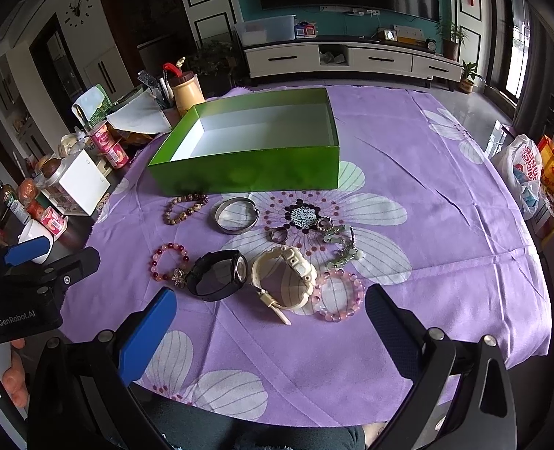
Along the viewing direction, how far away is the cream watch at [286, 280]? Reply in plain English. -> Estimated at 24.0 centimetres.
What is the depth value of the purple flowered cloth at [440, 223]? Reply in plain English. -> Depth: 24.5 centimetres.
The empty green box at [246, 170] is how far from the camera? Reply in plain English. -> Roughly 28.8 centimetres from the viewpoint.
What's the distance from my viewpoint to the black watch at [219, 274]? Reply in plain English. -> Depth: 25.6 centimetres.
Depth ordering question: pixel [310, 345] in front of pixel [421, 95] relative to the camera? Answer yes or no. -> yes
